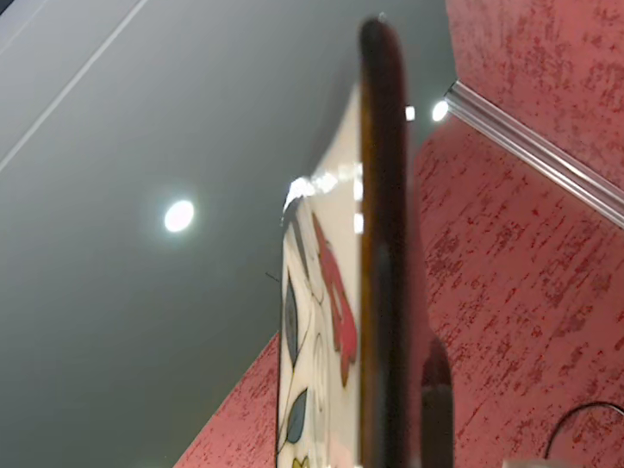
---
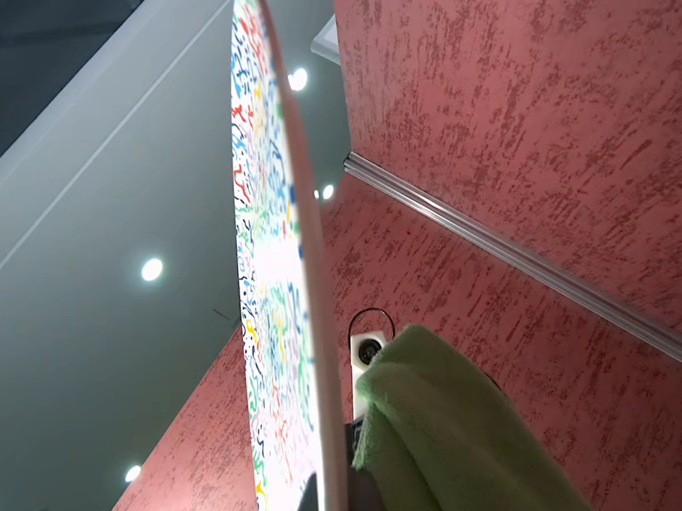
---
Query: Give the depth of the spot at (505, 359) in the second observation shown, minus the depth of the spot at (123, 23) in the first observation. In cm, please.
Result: -99.3 cm.
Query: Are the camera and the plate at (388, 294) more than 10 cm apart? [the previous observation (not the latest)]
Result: No.
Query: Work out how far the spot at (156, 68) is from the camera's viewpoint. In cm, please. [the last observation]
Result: Roughly 172.4 cm.
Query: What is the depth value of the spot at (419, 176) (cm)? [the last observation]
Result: Roughly 89.0 cm.
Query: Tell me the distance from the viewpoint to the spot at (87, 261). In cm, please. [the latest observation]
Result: Roughly 186.0 cm.
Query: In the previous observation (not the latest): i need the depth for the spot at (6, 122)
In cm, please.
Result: Roughly 173.9 cm.
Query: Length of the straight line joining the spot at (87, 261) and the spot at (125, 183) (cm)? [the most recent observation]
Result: Roughly 38.5 cm.
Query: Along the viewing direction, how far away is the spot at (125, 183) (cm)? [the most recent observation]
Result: Roughly 184.3 cm.
